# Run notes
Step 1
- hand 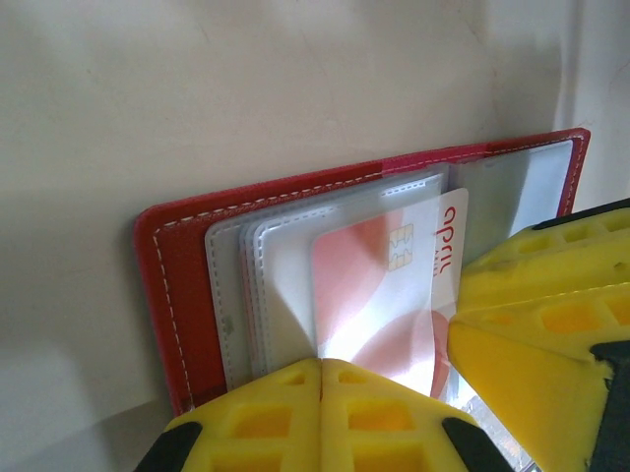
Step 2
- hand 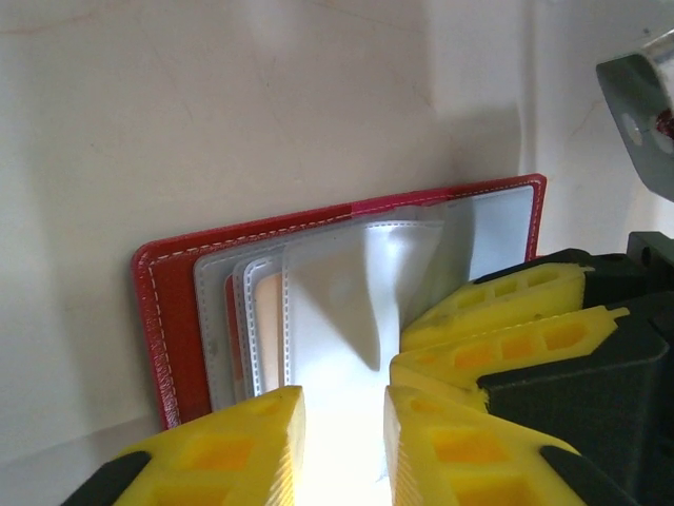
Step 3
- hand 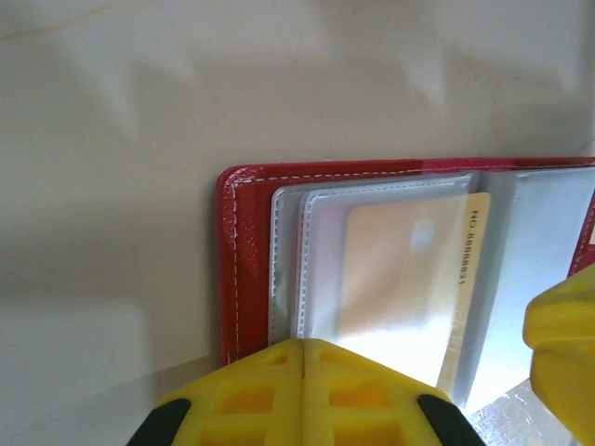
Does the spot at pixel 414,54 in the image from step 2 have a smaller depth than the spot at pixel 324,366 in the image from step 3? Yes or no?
no
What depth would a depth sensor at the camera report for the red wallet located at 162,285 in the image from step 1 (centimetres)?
7.0 centimeters
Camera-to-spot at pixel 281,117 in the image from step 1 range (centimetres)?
7.8 centimeters
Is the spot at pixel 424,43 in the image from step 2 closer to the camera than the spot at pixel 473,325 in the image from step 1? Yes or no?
no
